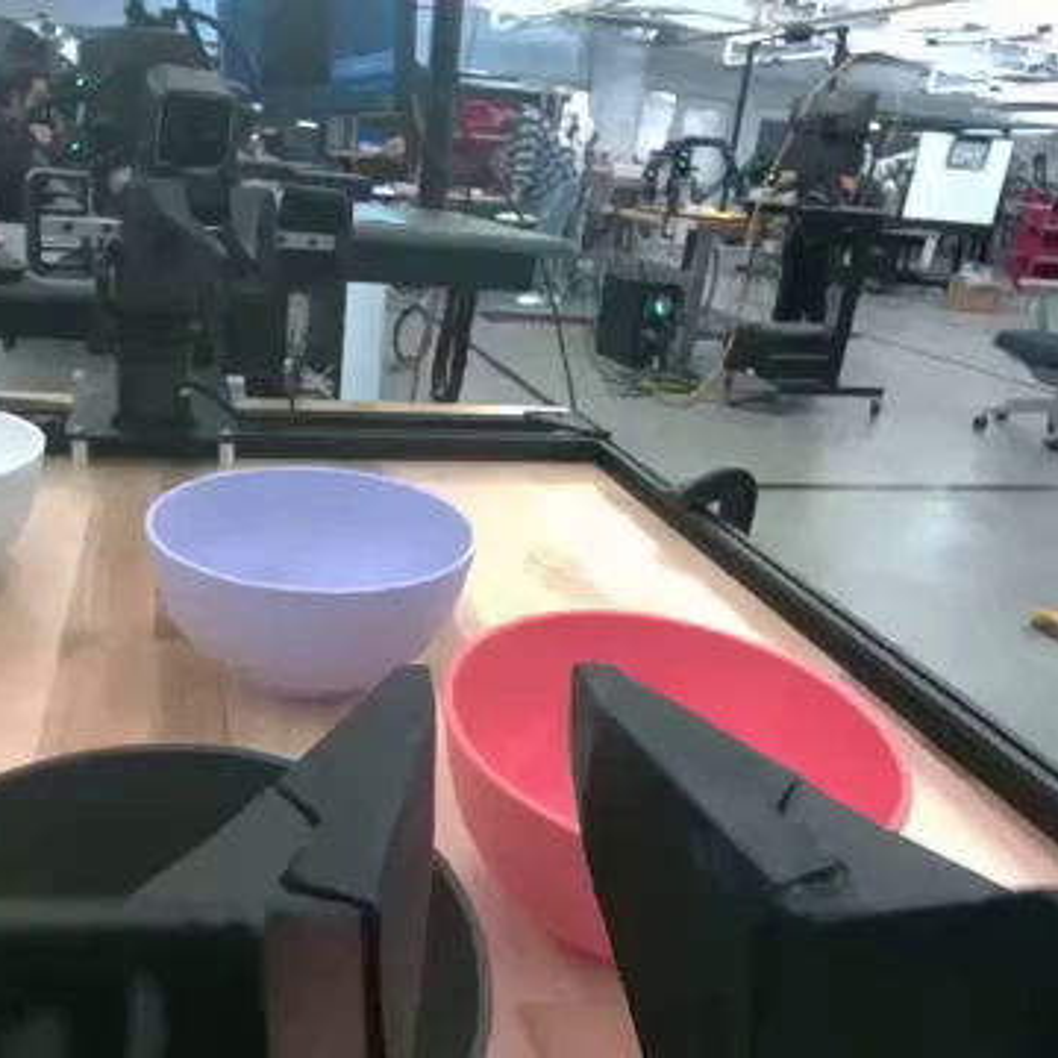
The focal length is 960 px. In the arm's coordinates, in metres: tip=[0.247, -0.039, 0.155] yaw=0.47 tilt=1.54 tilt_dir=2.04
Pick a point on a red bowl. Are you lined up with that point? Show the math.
Red bowl: pixel (762, 695)
Where the gripper would land if lowered straight down: below the image
Gap right in the image ≈ 0.140 m
Gap up in the image ≈ 0.217 m
Image right, in the arm's axes = (cos(yaw), sin(yaw)) = (cos(0.47), sin(0.47)) = (0.892, 0.453)
Image up, in the arm's axes = (-sin(yaw), cos(yaw)) = (-0.453, 0.892)
Move = gap right × image right + gap up × image up = 0.140 × (0.892, 0.453) + 0.217 × (-0.453, 0.892) = (0.027, 0.257) m
Target = tip + move = (0.247, -0.039) + (0.027, 0.257) = (0.274, 0.218) m
Length of the move = √(0.027² + 0.257²) = 0.258 m
Lined up (within 0.02 m)? 0.258 ≥ 0.02, so no
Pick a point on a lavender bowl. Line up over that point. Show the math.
Lavender bowl: pixel (310, 559)
Where the gripper would land if lowered straight down: below the image
Gap right in the image ≈ -0.044 m
Gap up in the image ≈ 0.363 m
Image right, in the arm's axes = (cos(yaw), sin(yaw)) = (cos(0.47), sin(0.47)) = (0.892, 0.453)
Image up, in the arm's axes = (-sin(yaw), cos(yaw)) = (-0.453, 0.892)
Move = gap right × image right + gap up × image up = -0.044 × (0.892, 0.453) + 0.363 × (-0.453, 0.892) = (-0.204, 0.304) m
Target = tip + move = (0.247, -0.039) + (-0.204, 0.304) = (0.043, 0.265) m
Length of the move = √((-0.204)² + 0.304²) = 0.366 m
Already lined up (within 0.02 m)? 0.366 ≥ 0.02, so no
